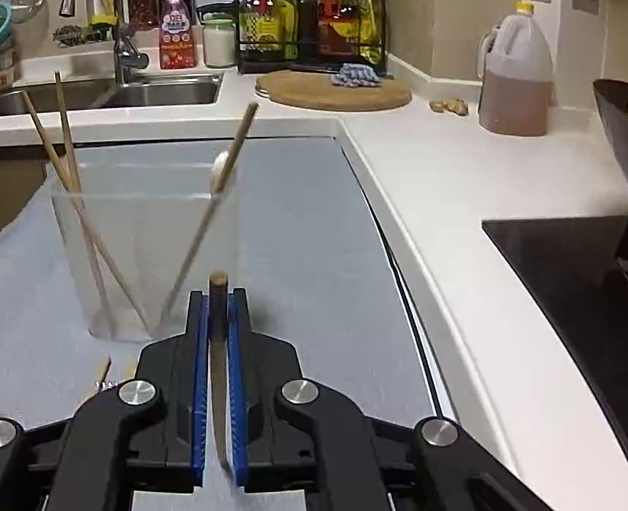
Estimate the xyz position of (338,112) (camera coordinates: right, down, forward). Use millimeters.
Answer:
(52, -270, 832)

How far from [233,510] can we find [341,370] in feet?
0.50

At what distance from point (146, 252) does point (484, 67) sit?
29.83 inches

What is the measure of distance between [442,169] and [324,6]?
704 millimetres

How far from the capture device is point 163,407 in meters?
0.08

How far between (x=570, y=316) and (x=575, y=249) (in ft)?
0.41

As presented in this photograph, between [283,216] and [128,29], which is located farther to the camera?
[128,29]

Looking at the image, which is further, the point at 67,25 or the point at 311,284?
the point at 67,25

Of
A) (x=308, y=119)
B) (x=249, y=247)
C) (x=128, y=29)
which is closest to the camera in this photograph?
(x=249, y=247)

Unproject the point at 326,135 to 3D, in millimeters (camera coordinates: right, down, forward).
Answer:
(27, -217, 809)

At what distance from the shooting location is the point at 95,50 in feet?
3.78

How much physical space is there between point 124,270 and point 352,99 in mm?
651

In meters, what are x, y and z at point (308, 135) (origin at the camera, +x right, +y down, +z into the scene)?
(-0.008, -0.218, 0.809)

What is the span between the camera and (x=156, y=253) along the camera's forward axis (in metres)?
0.34

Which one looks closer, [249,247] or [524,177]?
[249,247]

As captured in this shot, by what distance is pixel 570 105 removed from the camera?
0.81 m

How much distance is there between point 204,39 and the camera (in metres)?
1.15

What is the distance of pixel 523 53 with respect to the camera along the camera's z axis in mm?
706

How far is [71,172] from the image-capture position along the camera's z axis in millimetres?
320

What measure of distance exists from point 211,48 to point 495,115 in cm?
81.4

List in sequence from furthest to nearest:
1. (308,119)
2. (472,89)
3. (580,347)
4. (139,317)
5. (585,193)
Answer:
(472,89)
(308,119)
(585,193)
(139,317)
(580,347)

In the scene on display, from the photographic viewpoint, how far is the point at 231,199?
0.32 metres

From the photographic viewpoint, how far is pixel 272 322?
425mm
